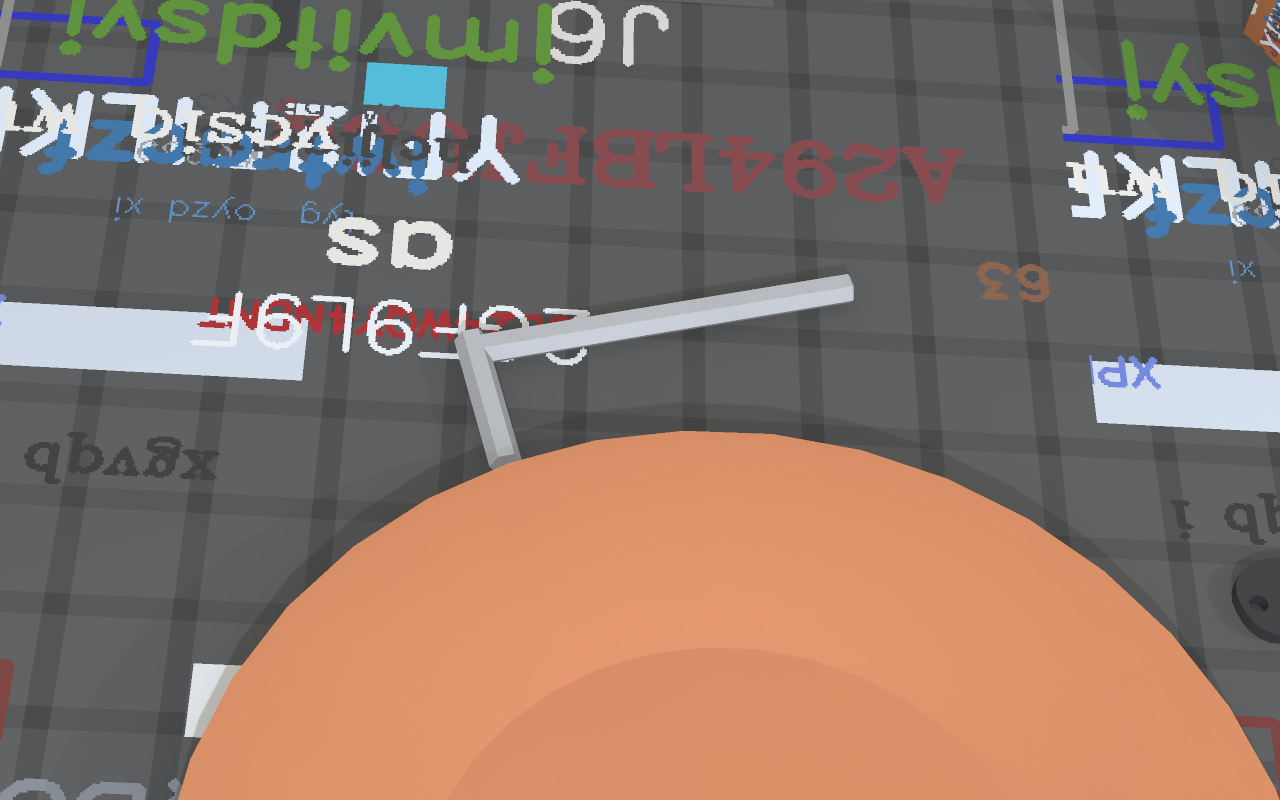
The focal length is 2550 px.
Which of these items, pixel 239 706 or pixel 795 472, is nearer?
pixel 239 706

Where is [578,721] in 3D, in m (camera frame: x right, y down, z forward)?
(-0.012, 0.062, 0.492)

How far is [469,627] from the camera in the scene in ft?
1.622

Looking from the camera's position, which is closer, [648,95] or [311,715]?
[311,715]

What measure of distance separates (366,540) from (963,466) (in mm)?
129

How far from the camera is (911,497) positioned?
51.7 centimetres

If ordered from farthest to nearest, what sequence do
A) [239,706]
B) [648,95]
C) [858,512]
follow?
[648,95] → [858,512] → [239,706]

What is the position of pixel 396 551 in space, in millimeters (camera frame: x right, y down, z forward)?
(-48, 30, 499)

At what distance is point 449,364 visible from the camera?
54.4 cm

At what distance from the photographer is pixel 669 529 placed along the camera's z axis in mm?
510

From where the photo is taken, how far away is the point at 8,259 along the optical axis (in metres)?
0.551

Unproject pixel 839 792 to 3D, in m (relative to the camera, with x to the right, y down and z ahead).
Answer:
(0.038, 0.075, 0.487)

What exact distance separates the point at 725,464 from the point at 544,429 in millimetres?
42

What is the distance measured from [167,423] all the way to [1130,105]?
0.239 metres

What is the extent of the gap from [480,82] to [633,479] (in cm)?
12.4

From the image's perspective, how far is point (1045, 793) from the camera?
0.488m

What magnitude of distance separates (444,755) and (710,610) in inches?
2.42

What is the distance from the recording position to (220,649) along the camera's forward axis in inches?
19.65

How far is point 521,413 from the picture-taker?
538 millimetres

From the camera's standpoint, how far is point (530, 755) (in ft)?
1.596

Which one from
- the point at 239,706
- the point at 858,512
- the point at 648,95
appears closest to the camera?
the point at 239,706

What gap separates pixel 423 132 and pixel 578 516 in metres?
0.117

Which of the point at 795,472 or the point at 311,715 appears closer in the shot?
the point at 311,715
